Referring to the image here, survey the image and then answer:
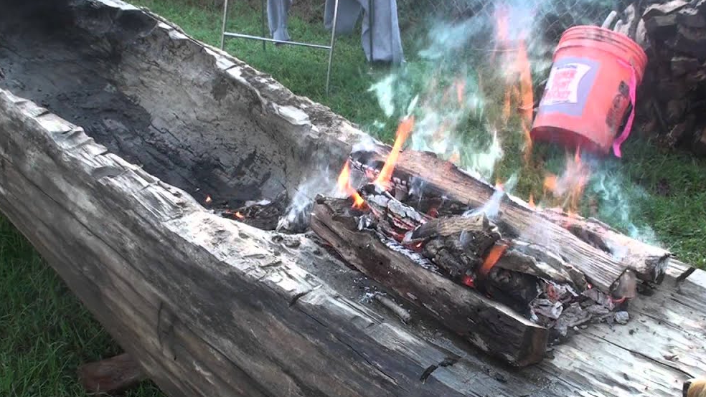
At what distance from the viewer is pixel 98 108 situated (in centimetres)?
337

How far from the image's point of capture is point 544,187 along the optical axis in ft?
12.6

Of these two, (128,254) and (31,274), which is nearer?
(128,254)

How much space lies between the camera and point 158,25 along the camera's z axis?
132 inches

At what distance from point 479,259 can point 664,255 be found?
0.64m

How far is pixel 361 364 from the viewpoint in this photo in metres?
1.55

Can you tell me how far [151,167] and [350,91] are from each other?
2.43 m

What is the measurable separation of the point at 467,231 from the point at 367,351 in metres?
0.42

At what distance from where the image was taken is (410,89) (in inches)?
208

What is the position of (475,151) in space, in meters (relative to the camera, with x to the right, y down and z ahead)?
(0.76, -0.29, 4.28)

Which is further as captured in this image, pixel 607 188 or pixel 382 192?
pixel 607 188

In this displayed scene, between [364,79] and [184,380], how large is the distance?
378cm

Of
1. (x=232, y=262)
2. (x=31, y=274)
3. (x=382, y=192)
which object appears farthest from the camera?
(x=31, y=274)

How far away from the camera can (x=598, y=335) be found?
1.79 metres

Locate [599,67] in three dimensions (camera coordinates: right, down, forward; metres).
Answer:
(1.44, -0.77, 4.04)

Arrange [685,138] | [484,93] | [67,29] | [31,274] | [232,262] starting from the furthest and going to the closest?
[484,93] > [685,138] > [67,29] > [31,274] > [232,262]

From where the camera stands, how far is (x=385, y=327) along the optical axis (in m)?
1.64

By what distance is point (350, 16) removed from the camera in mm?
5927

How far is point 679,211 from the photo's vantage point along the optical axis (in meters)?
3.69

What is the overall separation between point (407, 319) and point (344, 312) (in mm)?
161

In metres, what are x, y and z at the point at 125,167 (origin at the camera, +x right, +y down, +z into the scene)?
(-0.71, -0.10, 2.17)

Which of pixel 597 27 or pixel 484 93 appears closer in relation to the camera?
pixel 597 27

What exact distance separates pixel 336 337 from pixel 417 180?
85 cm
